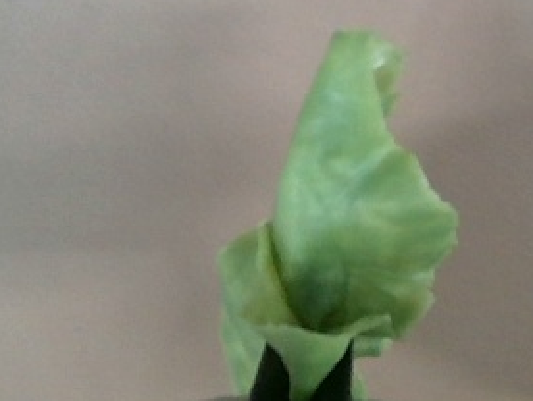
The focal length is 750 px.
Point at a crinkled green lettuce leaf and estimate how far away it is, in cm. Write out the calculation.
Pixel: (335, 274)
Edges: (278, 196), (432, 276)
Size in the image = √((432 − 278)² + (276 − 196)²) = 174 px
Physical size ≈ 3.4 cm
Distance from the camera = focal length × physical size / size in the image = 750 × 3.4 / 174 = 14.7 cm
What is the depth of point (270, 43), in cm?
24.2
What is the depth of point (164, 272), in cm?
26.8
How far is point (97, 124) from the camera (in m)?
0.252
